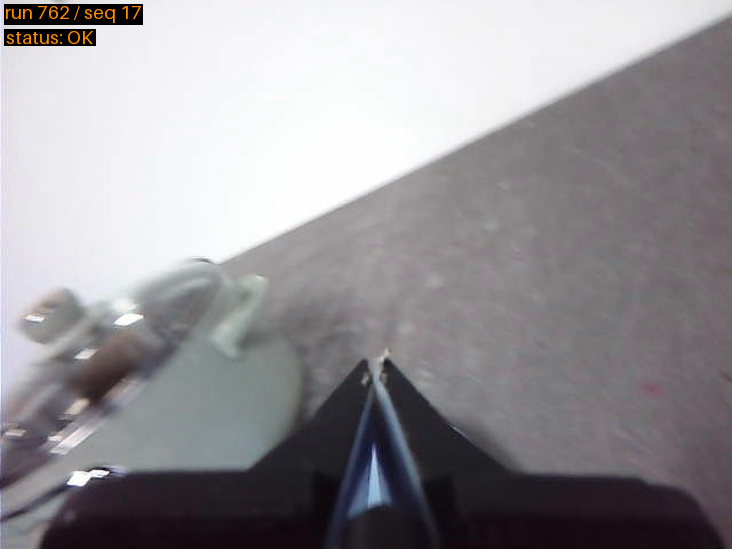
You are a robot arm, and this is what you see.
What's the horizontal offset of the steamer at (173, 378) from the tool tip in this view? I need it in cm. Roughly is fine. 13 cm left
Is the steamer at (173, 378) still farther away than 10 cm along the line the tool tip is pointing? yes
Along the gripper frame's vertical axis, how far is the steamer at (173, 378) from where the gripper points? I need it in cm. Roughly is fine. 12 cm down
